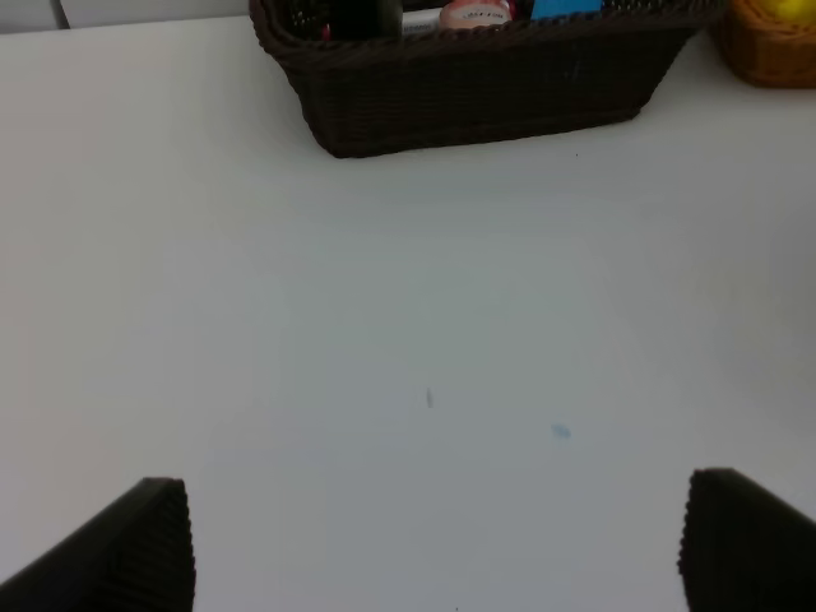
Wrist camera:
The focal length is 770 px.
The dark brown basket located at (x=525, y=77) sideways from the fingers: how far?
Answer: 6.8 centimeters right
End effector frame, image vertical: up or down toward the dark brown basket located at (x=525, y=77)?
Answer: up
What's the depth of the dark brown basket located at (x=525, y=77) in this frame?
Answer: 48.2 centimeters
